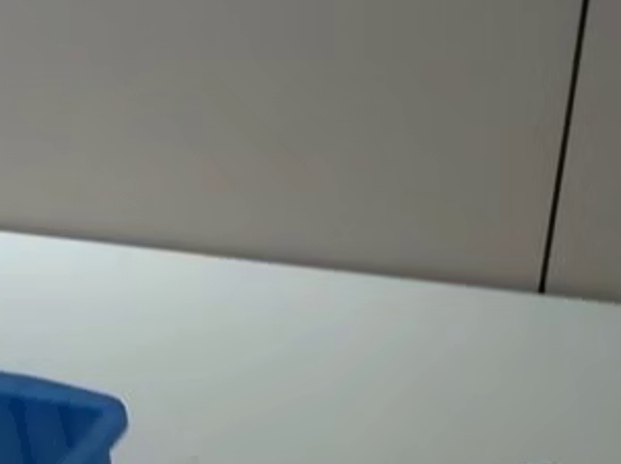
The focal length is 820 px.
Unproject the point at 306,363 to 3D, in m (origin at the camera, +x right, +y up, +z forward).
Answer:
(-0.002, -0.079, 0.481)

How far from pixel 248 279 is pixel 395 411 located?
166 mm

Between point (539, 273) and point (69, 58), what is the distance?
354mm

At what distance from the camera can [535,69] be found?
0.501 m

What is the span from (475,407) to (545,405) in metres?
0.040

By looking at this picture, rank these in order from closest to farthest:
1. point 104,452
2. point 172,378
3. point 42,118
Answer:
1. point 104,452
2. point 172,378
3. point 42,118

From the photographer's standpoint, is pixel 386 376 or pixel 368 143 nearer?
pixel 386 376

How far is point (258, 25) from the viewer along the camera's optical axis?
52.7 cm

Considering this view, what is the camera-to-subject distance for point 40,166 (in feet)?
2.001

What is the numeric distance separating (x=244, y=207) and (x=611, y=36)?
267mm

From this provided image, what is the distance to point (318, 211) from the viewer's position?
0.577 metres

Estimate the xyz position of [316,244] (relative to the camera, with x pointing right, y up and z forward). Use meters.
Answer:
(0.005, -0.010, 0.589)

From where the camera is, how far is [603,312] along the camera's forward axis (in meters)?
0.525

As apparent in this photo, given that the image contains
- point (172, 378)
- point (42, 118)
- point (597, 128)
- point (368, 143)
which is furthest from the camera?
point (42, 118)

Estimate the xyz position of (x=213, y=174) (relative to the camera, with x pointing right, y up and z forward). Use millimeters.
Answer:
(-68, 40, 581)

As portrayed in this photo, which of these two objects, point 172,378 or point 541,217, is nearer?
point 172,378

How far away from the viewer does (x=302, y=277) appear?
1.855 ft

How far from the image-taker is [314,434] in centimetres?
42.7

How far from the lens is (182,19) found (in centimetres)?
53.6

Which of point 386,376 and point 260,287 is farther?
point 260,287

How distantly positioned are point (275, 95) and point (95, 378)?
216 millimetres

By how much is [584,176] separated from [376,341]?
17.2 cm

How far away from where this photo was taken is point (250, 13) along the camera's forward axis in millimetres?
525
